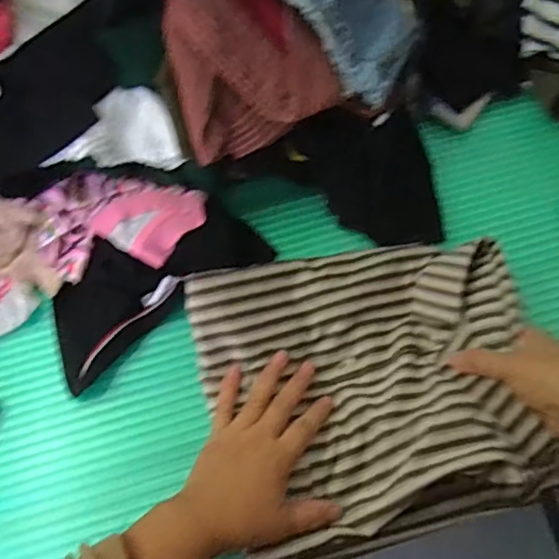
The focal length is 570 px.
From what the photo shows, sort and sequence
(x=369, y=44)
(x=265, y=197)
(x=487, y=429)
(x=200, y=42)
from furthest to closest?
(x=265, y=197) → (x=369, y=44) → (x=200, y=42) → (x=487, y=429)

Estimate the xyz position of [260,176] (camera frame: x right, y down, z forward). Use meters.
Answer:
(-0.022, -0.117, 0.634)

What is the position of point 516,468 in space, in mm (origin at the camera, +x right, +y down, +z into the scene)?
(172, 136, 428)

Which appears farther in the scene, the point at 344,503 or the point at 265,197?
the point at 265,197

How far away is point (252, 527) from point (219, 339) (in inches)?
6.28

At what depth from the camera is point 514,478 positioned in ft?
1.395

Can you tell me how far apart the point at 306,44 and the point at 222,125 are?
0.113 meters

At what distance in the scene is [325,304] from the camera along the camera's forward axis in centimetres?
53.5

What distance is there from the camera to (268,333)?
527 millimetres

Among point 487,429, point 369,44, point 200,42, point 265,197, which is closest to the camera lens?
point 487,429

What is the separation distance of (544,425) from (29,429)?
442 millimetres

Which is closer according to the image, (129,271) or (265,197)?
(129,271)

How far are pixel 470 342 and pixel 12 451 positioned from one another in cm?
42.0

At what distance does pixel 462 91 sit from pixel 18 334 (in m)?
0.583

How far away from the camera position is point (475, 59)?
26.92 inches

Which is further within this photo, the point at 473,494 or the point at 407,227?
the point at 407,227

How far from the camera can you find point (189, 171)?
559 millimetres

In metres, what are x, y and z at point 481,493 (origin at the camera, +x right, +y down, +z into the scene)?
(0.158, 0.167, 0.464)

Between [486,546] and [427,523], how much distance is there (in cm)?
48.6

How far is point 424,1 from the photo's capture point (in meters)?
0.657

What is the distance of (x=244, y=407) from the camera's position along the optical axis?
1.629 ft

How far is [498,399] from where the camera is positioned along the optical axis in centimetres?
47.0

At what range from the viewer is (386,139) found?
588 millimetres
